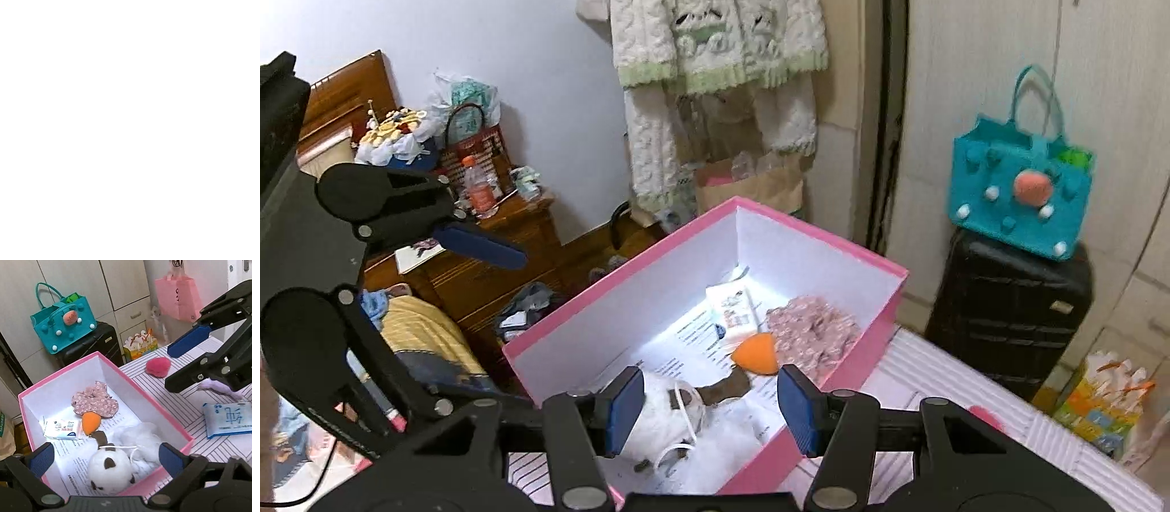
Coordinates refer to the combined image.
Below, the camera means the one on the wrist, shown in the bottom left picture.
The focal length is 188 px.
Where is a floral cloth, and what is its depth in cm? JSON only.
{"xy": [95, 403], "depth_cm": 40.0}
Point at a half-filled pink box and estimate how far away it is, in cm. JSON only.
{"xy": [62, 373], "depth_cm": 40.0}
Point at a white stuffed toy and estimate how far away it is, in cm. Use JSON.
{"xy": [111, 468], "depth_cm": 26.9}
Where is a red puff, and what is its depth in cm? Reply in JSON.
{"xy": [158, 366], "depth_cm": 44.8}
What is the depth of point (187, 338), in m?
0.185
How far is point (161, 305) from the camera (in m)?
1.080
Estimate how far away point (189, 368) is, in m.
0.145
